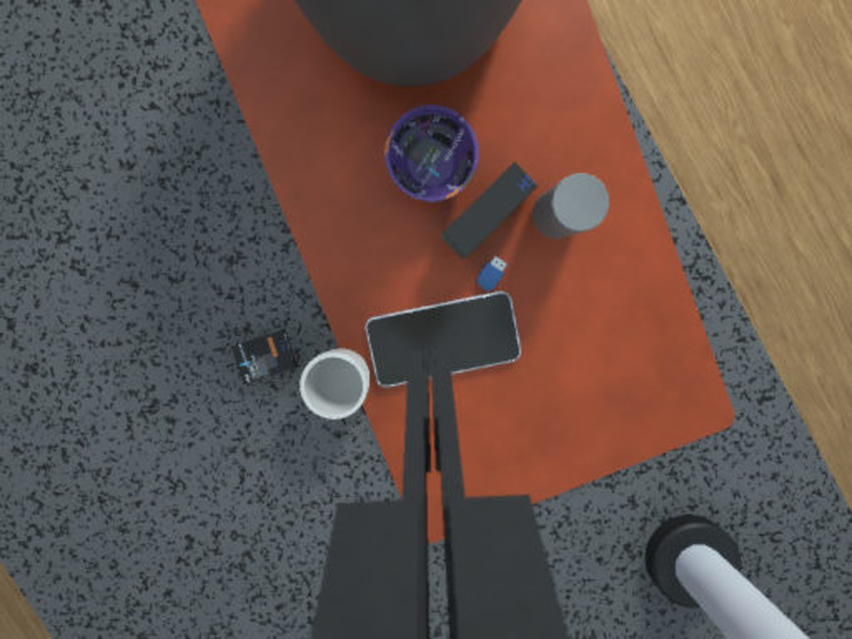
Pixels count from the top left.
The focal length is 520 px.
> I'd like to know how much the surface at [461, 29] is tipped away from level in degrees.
approximately 88°
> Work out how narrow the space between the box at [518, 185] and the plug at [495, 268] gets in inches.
approximately 0.7 inches
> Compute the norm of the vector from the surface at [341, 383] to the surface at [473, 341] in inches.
approximately 5.4 inches
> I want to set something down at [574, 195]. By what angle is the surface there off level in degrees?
approximately 0°
